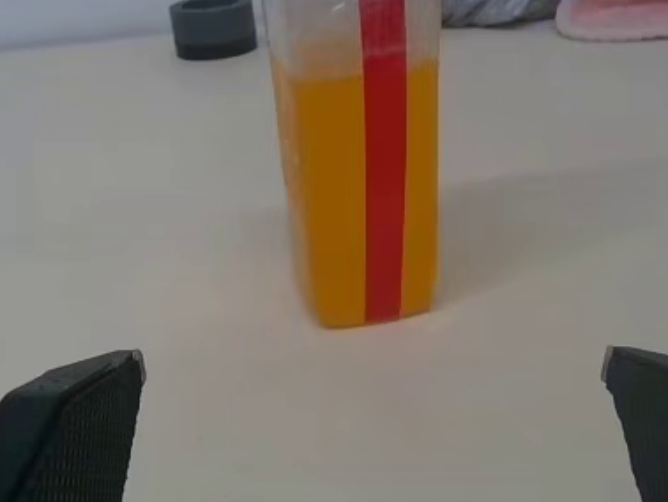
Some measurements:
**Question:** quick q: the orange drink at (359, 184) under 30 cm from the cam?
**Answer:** yes

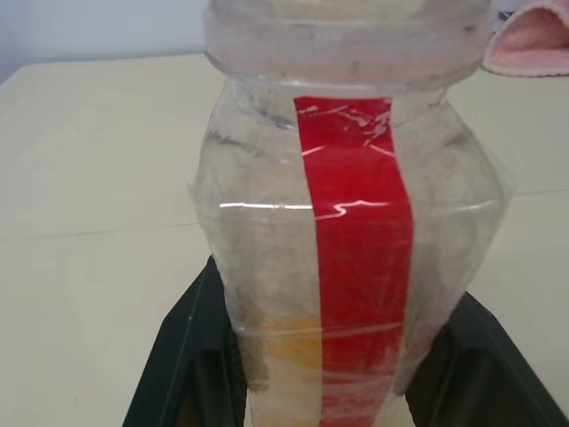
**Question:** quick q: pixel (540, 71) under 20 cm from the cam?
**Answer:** no

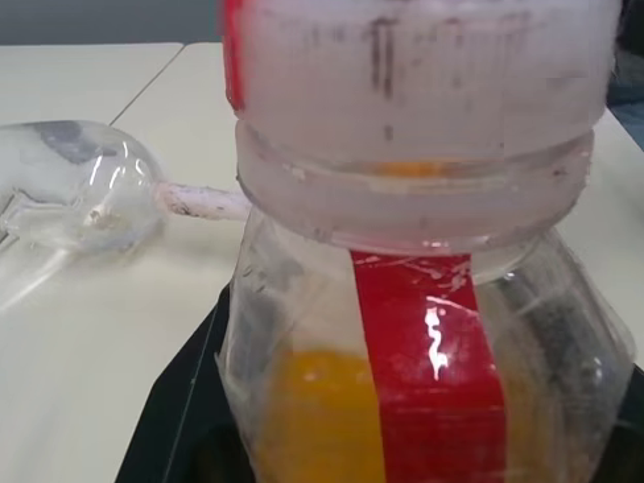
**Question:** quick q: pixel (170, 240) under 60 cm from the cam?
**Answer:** yes

